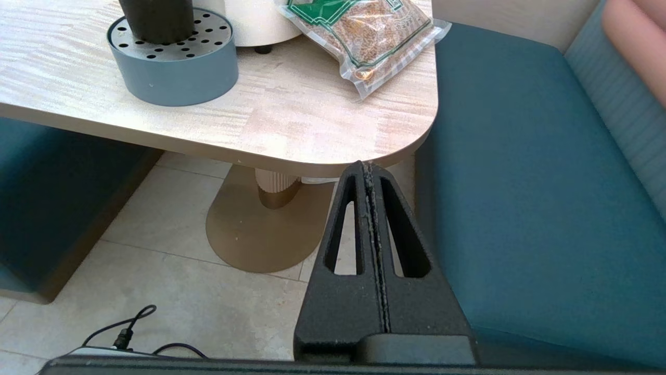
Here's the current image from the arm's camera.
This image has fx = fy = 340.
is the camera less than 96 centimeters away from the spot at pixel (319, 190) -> No
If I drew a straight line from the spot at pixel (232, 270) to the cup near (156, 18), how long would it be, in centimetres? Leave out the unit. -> 78.5
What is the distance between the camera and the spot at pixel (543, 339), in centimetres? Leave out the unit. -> 51.3
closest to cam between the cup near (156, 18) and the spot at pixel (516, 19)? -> cup near (156, 18)
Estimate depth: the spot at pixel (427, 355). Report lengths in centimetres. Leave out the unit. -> 6.0
